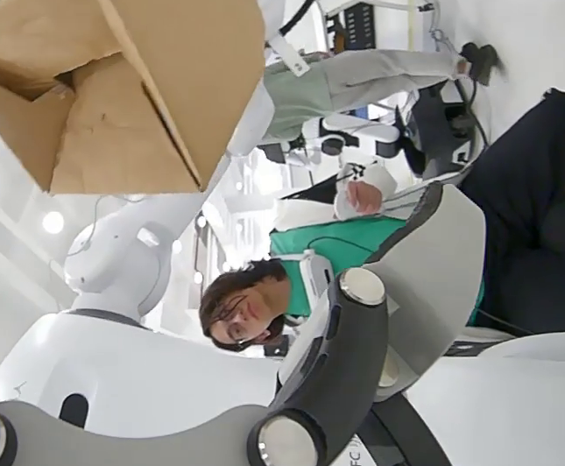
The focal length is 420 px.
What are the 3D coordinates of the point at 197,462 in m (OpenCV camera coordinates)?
(-0.013, 0.033, 0.063)

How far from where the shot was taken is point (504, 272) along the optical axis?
112.2 centimetres

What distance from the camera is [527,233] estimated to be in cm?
116.7

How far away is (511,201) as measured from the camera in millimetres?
1156

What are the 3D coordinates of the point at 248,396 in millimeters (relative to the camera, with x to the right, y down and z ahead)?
(-36, 147, 406)

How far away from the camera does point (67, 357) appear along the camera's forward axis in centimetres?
38.4

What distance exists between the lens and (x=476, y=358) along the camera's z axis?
1.286 ft

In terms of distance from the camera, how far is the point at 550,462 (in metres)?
0.325

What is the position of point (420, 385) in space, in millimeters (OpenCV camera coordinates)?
(98, 116, 380)

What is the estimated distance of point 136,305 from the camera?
534 mm

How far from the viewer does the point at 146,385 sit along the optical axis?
0.384 meters

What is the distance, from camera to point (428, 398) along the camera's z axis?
368 mm
